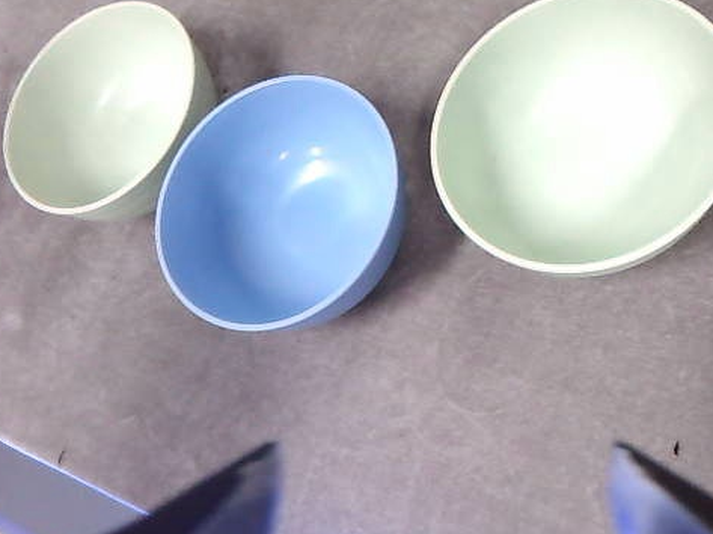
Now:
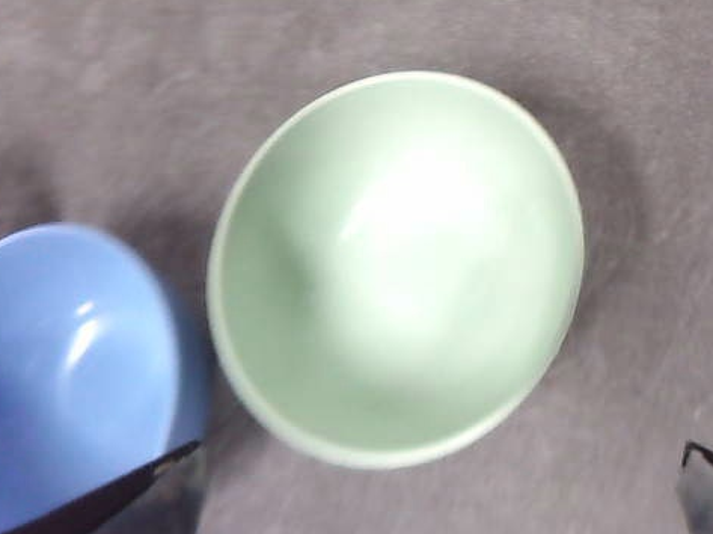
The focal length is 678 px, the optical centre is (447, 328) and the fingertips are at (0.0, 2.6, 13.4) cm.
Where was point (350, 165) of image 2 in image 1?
[543, 64]
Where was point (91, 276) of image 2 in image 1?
[328, 121]
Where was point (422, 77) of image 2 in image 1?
out of view
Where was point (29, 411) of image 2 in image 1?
[251, 226]
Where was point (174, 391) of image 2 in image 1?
[389, 218]
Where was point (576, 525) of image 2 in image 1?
[688, 370]
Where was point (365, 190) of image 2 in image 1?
[549, 88]
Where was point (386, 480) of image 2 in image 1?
[531, 319]
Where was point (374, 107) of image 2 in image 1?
[573, 16]
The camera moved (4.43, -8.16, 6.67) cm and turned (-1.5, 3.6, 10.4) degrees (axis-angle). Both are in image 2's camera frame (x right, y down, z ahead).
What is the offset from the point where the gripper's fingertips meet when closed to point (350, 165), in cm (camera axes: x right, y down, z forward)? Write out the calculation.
Same point in image 1: (543, 64)
Lens distortion: small
Without the rotation = (543, 64) rotated by (1.5, -3.6, -10.4) degrees = (450, 35)
Disparity in y = 35 - 165 = -130 px
Pixels from centre = 35 - 328 = -293 px
Depth = (focal length * move down - pixels from centre * move ahead) / disparity = (678 * (-8.16) - (-293) * 6.67) / (-130) = (-5532.48 - (-1954.31)) / (-130) = -3578.17 / (-130) = 27.5 cm
Right of the camera = (x - centre x) * depth / focal length = (350 - 447) * 27.5 / 678 = -3.9 cm
Down from the camera = (y - centre y) * depth / focal length = (165 - 328) * 27.5 / 678 = -6.6 cm
Offset = (right, down, depth) - fingertips = (-3.9, -6.6, 27.5) - (0.0, 2.6, 13.4) = (-3.9, -9.2, 14.1) cm
If I closed now, would that point be between the fingertips? no
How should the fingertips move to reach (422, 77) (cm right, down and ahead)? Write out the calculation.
Same point in image 1: out of view, so can't triangulate
Depth by eye ≈ 24.6 cm
Right of the camera = (x - centre x) * depth / focal length = (422 - 447) * 24.6 / 678 = -0.9 cm
Down from the camera = (y - centre y) * depth / focal length = (77 - 328) * 24.6 / 678 = -9.1 cm
Offset = (right, down, depth) - fingertips = (-0.9, -9.1, 24.6) - (0.0, 2.6, 13.4) = (-0.9, -11.7, 11.2) cm
If I closed now, would that point be between the fingertips? no
